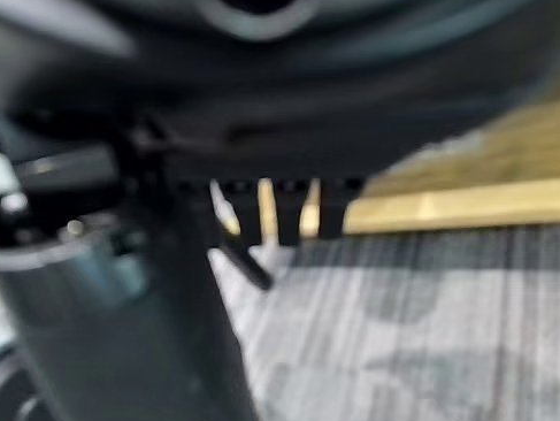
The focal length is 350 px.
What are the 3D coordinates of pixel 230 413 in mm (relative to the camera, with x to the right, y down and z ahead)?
(-10, 42, 68)

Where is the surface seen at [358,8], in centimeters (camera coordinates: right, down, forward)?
(0.9, -2.3, 4.3)

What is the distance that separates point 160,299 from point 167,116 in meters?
0.027

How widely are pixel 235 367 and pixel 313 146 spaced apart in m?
0.047

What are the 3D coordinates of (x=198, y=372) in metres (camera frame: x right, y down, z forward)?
(-0.014, 0.029, 0.059)

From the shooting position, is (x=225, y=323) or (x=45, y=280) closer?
(x=45, y=280)

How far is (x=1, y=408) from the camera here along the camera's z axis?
15.6 centimetres

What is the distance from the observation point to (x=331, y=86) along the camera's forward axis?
4.7 cm

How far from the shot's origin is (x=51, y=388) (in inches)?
2.14

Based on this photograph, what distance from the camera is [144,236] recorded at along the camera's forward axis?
0.052 meters

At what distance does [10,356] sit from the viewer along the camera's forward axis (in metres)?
0.170

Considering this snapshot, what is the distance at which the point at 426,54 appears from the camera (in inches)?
1.77

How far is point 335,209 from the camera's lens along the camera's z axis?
120 millimetres

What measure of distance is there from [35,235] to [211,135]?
1.30 inches

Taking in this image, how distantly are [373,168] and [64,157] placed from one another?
5.2 centimetres

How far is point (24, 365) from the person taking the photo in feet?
0.559

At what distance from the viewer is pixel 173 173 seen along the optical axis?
2.55 inches

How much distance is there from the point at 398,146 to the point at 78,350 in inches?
2.36

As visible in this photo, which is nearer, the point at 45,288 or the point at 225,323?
the point at 45,288

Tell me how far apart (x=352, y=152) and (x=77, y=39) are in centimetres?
4.1
